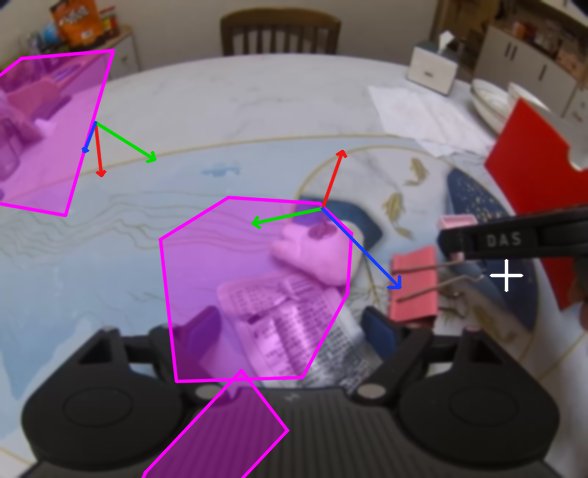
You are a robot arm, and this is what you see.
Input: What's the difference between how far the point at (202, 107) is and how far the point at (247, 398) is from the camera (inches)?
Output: around 10 inches
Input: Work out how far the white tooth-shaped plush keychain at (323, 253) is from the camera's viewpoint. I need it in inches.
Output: around 6 inches
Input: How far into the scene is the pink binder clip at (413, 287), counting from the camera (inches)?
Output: around 6 inches
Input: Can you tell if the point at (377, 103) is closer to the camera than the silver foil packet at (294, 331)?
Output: no
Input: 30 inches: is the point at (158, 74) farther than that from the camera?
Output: no
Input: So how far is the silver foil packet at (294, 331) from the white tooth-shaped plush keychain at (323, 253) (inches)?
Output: around 2 inches
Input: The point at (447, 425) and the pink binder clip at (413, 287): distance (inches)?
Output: around 5 inches
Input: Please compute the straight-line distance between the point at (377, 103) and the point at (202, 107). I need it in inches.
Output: around 9 inches
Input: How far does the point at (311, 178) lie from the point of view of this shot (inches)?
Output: around 9 inches
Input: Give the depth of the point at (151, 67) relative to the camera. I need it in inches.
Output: around 34 inches
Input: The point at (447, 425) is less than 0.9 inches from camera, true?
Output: no
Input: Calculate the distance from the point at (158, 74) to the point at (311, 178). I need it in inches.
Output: around 15 inches
